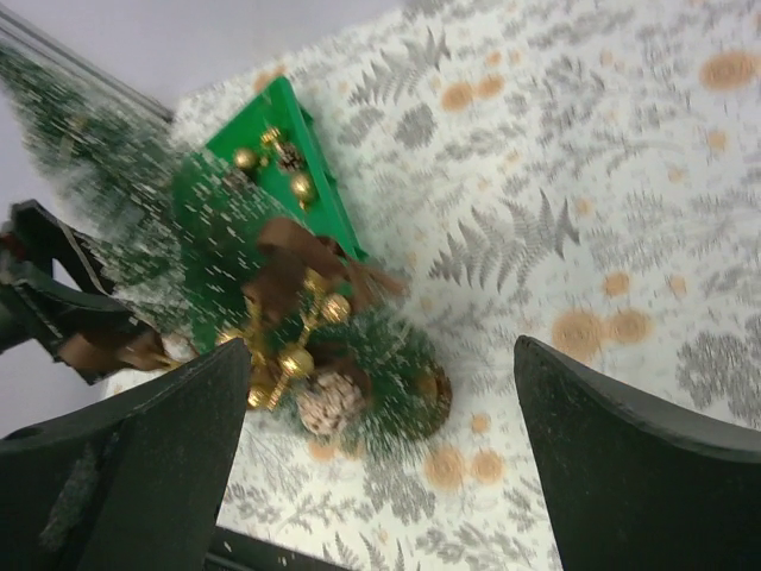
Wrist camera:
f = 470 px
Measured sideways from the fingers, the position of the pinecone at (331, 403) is 2.7 centimetres to the left.
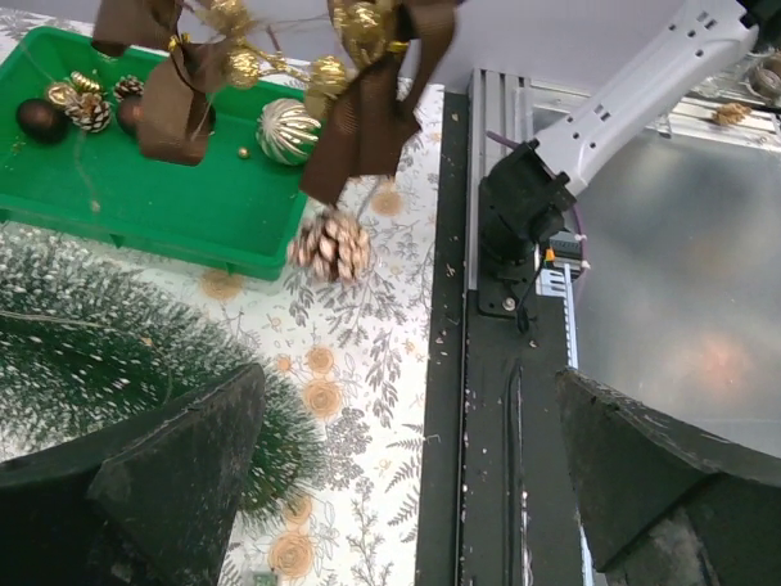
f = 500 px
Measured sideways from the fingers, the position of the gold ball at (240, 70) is 6.3 centimetres to the left.
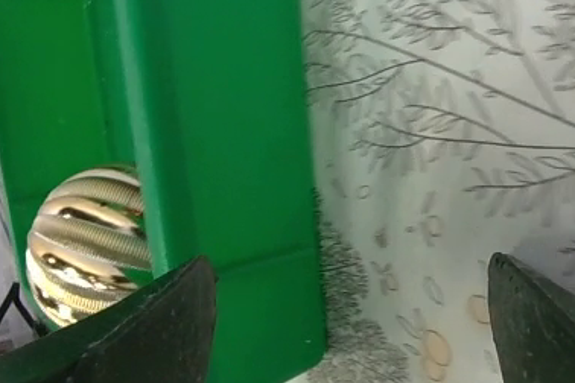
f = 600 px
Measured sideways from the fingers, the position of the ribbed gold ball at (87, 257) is 9.7 centimetres to the left.
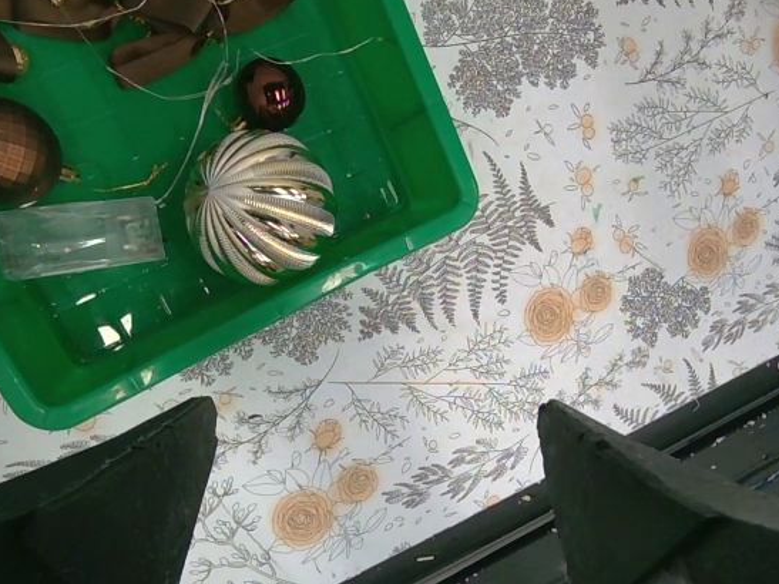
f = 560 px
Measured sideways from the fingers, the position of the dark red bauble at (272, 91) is 5.5 centimetres to the left.
